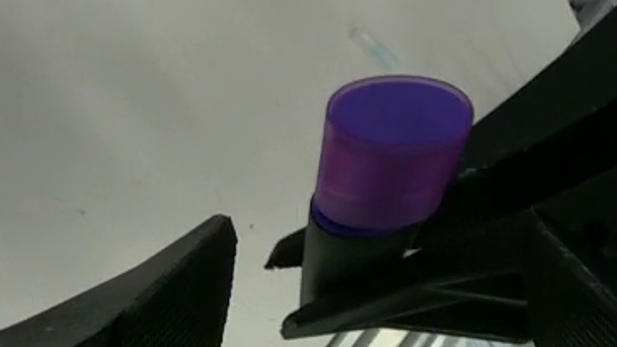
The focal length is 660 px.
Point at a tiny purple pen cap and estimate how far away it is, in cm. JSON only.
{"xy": [395, 137], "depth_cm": 11.1}
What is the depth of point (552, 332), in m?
0.125
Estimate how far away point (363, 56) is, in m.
0.472
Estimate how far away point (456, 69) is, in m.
0.537
